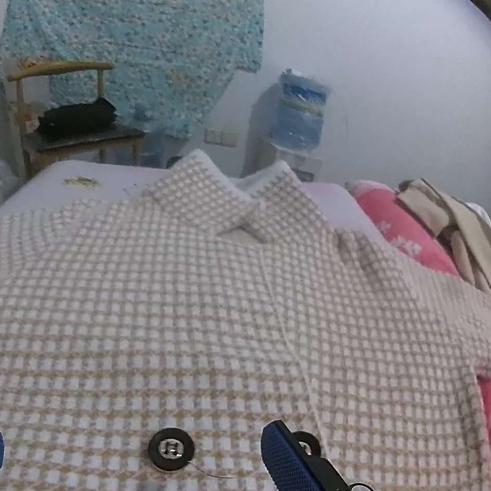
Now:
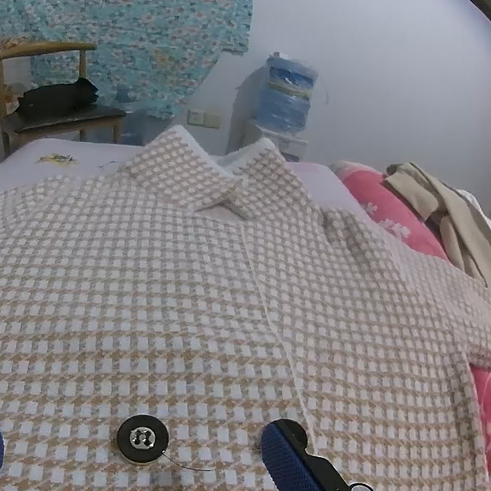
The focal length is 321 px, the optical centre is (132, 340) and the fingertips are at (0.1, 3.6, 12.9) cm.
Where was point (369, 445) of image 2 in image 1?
[379, 455]
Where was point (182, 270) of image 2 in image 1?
[205, 293]
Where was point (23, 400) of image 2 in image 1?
[59, 413]
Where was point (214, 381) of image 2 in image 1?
[236, 397]
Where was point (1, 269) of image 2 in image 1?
[35, 290]
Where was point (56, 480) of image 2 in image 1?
[91, 487]
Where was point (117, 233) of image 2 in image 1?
[143, 257]
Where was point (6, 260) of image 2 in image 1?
[39, 281]
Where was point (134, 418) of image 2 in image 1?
[164, 431]
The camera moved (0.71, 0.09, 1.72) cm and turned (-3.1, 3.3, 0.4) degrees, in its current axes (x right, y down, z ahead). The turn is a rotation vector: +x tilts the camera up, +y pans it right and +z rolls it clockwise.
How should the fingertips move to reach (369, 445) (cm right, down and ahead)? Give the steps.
Same point in image 1: (379, 455)
Lens distortion: too large to triangulate
Estimated depth ≈ 15.9 cm
Right of the camera ≈ 15.6 cm
Down from the camera ≈ 6.9 cm
From the fingertips = (right, down, depth) - fingertips = (15.6, 6.9, 15.9) - (0.1, 3.6, 12.9) = (15.5, 3.3, 3.0) cm
Between the fingers? no
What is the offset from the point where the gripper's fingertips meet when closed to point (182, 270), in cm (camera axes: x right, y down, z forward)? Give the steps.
Same point in image 1: (205, 293)
Lens distortion: small
With the camera's turn undone = (205, 293) rotated by (3.1, -3.3, -0.4) degrees = (186, 275)
Disparity in y = 275 - 270 = 5 px, too small to triangulate
Estimated depth ≈ 25.3 cm
Right of the camera = (x - centre x) * depth / focal length = (182 - 132) * 25.3 / 321 = 3.9 cm
Down from the camera = (y - centre y) * depth / focal length = (270 - 340) * 25.3 / 321 = -5.5 cm
From the fingertips = (right, down, depth) - fingertips = (3.9, -5.5, 25.3) - (0.1, 3.6, 12.9) = (3.8, -9.1, 12.4) cm
Between the fingers? no
